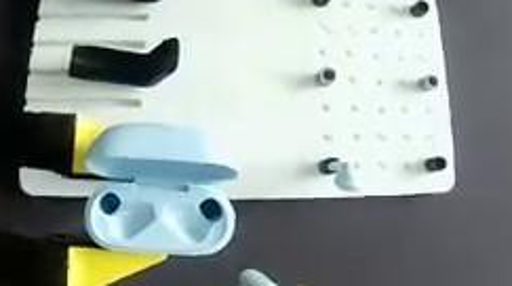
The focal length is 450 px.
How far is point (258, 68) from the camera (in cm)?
29.2
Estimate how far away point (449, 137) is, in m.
0.31
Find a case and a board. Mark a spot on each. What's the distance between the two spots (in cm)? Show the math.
Case: pixel (163, 215), depth ≈ 14.1 cm
Board: pixel (256, 36), depth ≈ 29.6 cm
Difference in the image plane ≈ 9.7 cm
Depth difference = 29.6 - 14.1 = 15.5 cm
Total distance = √(difference in the image plane² + depth difference²) = √(9.7² + 15.5²) = 18.3 cm
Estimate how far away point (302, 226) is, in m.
0.29
